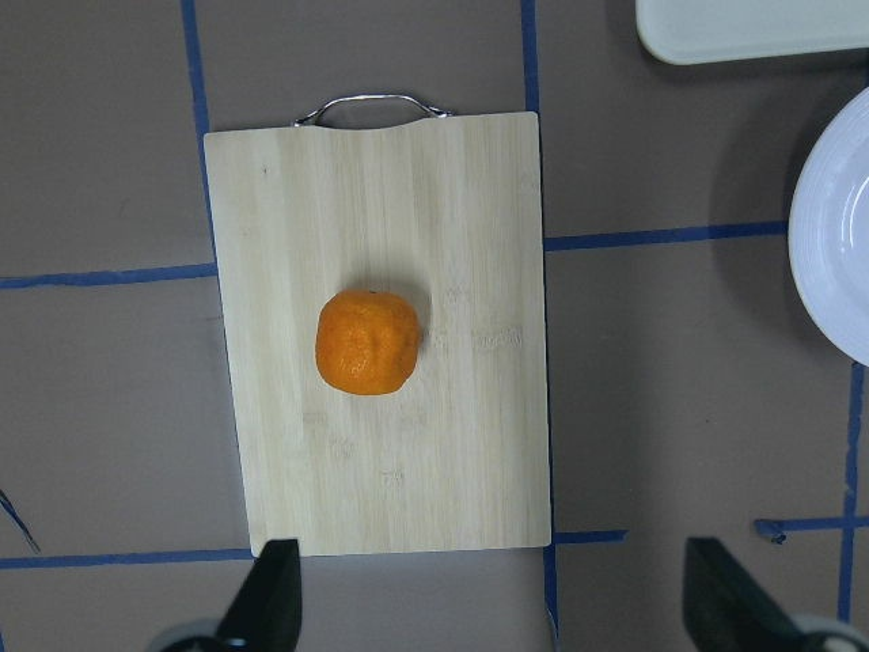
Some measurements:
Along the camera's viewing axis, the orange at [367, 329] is 410 millimeters out.
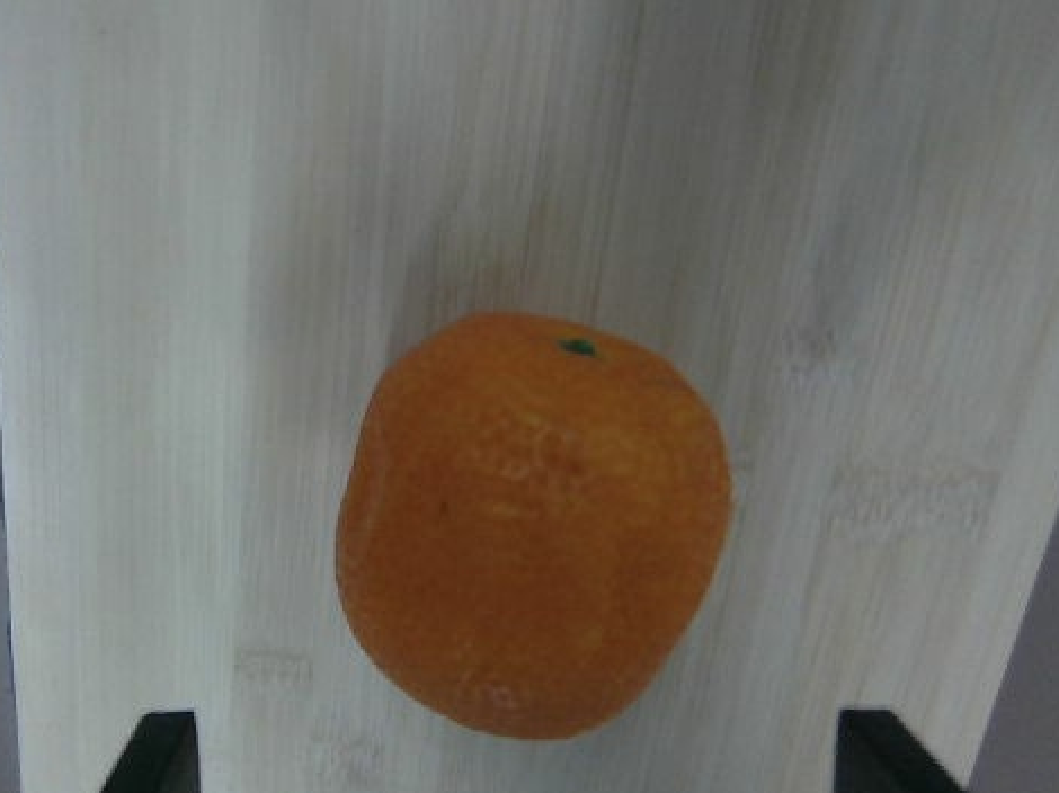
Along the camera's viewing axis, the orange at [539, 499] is 159 millimeters out.
